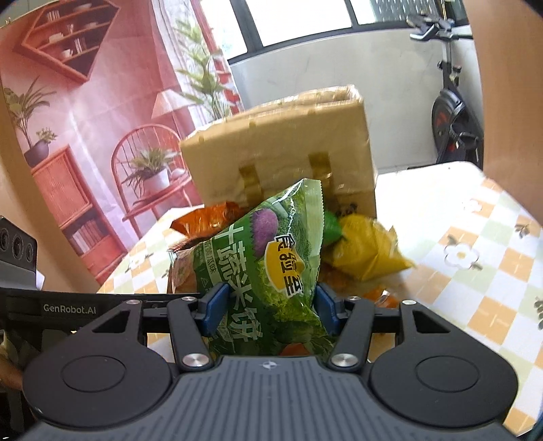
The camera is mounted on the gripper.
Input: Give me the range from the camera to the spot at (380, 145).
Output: About 1.601 m.
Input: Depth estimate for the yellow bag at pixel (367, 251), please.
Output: 0.285 m.
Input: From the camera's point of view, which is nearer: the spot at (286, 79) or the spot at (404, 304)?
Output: The spot at (404, 304) is the nearer one.
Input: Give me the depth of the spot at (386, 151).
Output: Around 1.615 m.
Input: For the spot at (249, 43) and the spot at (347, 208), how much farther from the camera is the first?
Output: The spot at (249, 43) sits 1.105 m further back.
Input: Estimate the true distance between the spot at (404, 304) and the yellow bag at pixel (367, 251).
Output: It comes to 0.214 m.
